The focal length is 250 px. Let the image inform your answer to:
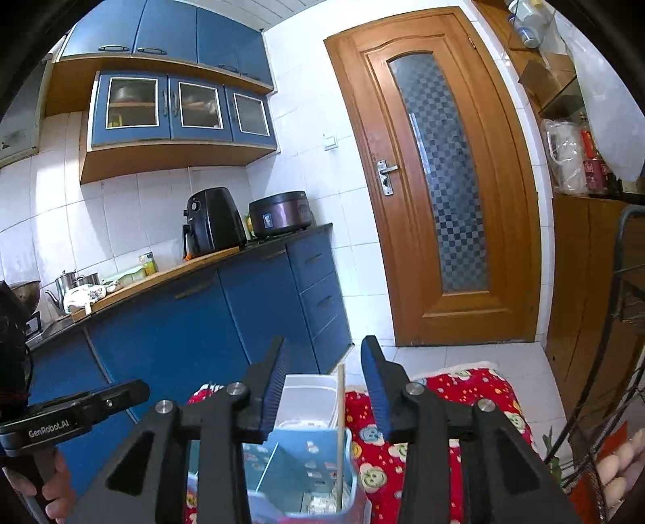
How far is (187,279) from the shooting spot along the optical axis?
64.7 cm

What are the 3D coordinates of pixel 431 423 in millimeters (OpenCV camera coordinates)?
(32, 43, 60)

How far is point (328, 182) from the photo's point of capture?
129.9 cm

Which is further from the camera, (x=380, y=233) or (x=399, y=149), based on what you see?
(x=380, y=233)

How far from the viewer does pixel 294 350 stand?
106.4 centimetres

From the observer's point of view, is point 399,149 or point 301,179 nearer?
point 399,149

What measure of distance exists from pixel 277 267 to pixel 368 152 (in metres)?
0.73

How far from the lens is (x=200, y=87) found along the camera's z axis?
830 mm

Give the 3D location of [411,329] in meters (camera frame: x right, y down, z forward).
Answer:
(0.501, 0.281, 1.330)

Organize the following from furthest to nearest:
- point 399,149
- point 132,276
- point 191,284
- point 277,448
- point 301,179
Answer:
point 301,179 → point 399,149 → point 132,276 → point 191,284 → point 277,448

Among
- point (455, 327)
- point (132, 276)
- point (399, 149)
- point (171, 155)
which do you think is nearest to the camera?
point (132, 276)

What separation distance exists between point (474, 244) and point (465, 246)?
48 mm

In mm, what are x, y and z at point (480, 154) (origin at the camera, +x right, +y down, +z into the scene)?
(734, -588, 873)

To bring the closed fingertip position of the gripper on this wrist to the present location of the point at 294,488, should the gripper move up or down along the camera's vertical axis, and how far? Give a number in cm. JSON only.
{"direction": "down", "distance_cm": 15.3}

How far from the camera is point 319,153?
1.26m

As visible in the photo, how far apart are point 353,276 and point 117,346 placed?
121.3cm

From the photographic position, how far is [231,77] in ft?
3.03

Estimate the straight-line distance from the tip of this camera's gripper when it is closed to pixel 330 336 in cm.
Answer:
124.2

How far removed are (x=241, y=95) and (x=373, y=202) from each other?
38.84 inches

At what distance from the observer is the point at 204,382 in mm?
661

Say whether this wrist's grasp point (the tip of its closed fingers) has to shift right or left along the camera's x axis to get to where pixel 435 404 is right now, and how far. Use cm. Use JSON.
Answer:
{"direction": "right", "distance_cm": 3.6}

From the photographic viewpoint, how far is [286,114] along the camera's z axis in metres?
1.25

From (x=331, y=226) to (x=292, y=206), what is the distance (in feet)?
0.98

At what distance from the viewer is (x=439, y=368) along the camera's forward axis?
3.672 feet

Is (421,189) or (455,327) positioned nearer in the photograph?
(421,189)

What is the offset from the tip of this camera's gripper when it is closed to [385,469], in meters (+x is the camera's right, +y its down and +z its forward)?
(0.071, 0.186, 0.092)

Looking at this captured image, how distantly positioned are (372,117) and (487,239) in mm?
828
